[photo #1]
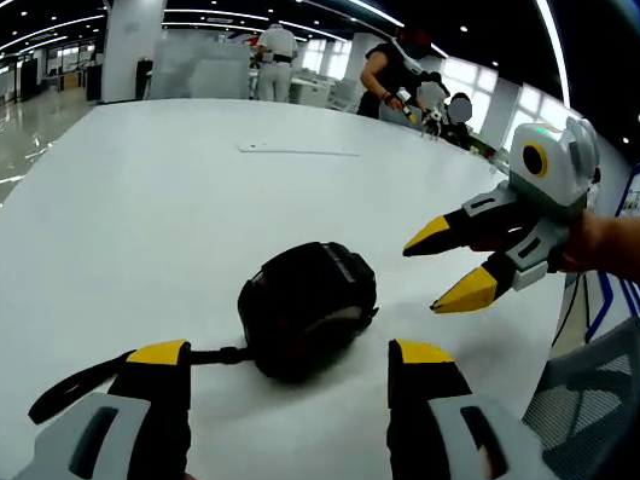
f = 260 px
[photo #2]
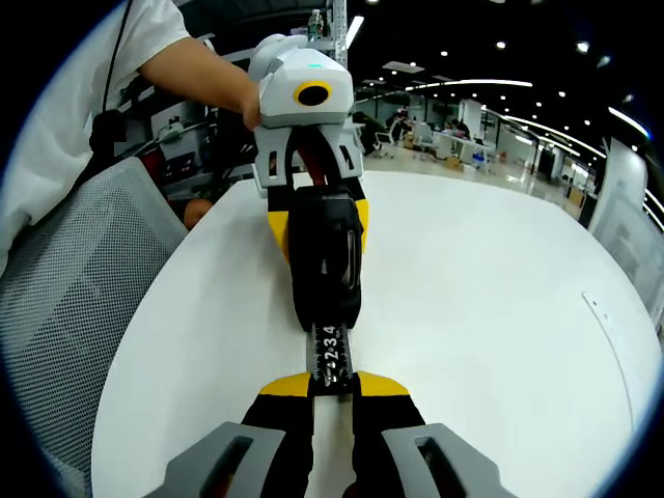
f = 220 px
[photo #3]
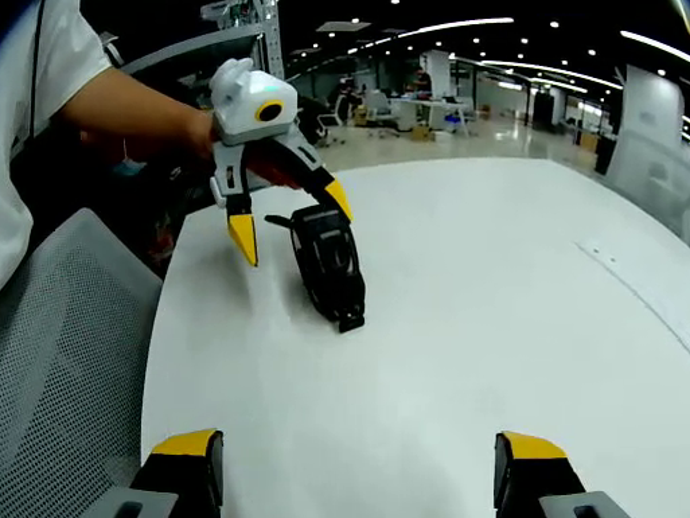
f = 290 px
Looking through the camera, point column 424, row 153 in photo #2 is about 168.5 inches away.
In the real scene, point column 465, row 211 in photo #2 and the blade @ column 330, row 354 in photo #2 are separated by 14.0 inches, point to point.
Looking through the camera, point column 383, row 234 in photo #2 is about 10.6 inches away.
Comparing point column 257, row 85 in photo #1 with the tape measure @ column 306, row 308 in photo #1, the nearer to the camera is the tape measure @ column 306, row 308 in photo #1.
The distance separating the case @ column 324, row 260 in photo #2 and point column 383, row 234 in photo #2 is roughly 6.1 inches.
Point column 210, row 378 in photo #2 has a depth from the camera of 4.6 inches.
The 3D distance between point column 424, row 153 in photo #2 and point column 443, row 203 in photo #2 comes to 195.0 inches.
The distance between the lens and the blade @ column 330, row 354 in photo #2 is 4.8 inches.
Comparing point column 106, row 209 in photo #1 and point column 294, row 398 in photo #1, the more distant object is point column 106, row 209 in photo #1.
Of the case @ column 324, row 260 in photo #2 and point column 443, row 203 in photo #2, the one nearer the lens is the case @ column 324, row 260 in photo #2.
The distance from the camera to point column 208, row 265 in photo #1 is 8.8 inches.
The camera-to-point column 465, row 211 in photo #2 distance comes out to 13.4 inches.
